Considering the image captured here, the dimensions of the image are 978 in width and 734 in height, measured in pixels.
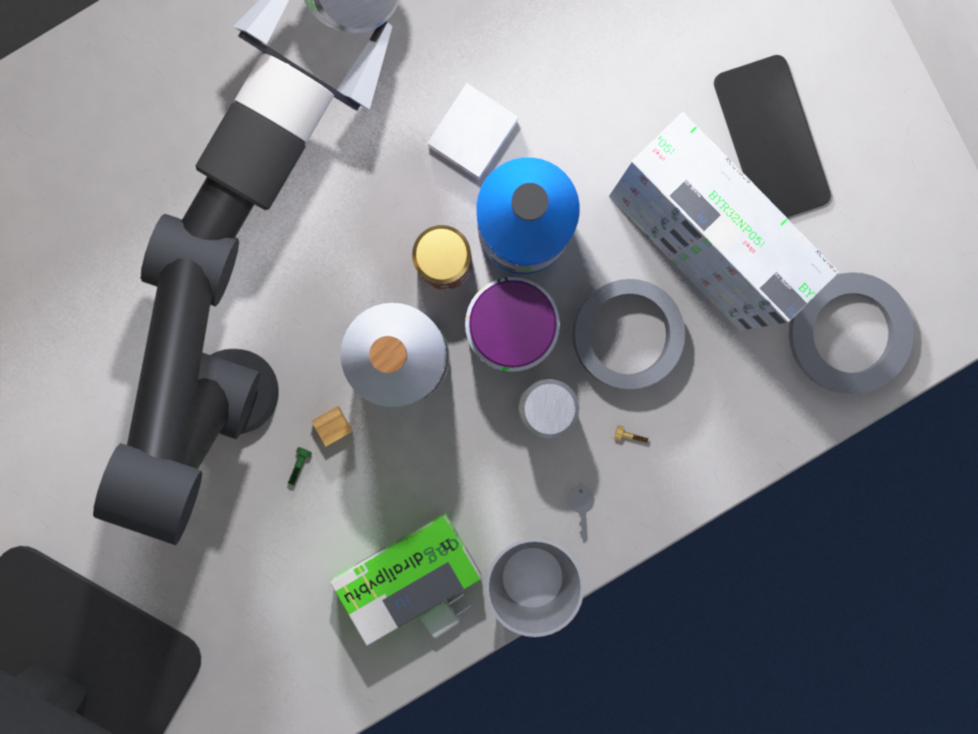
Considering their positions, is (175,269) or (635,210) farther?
(635,210)

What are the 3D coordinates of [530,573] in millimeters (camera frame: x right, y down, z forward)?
(40, 198, 1924)

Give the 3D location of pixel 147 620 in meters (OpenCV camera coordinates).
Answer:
(-0.327, 0.242, 1.918)

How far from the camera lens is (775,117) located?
1921mm

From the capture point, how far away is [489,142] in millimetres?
1894

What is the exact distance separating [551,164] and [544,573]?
436 mm

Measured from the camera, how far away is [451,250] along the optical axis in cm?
179.5

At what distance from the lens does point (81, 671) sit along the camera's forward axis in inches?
75.50

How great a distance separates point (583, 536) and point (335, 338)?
0.305 m

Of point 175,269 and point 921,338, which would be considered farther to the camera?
point 921,338

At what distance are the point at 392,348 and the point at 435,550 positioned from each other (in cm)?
30.8

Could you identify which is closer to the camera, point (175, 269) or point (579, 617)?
point (175, 269)

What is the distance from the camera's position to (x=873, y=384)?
1.905m

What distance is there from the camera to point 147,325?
75.94 inches

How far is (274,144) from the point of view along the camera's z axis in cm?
170.8

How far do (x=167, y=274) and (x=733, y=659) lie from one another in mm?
1367

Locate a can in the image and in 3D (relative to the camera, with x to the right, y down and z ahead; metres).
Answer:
(442, 257), at (-0.041, -0.098, 1.795)

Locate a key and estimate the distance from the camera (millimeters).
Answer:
[581,506], 1925 millimeters

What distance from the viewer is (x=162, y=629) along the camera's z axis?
1918 millimetres
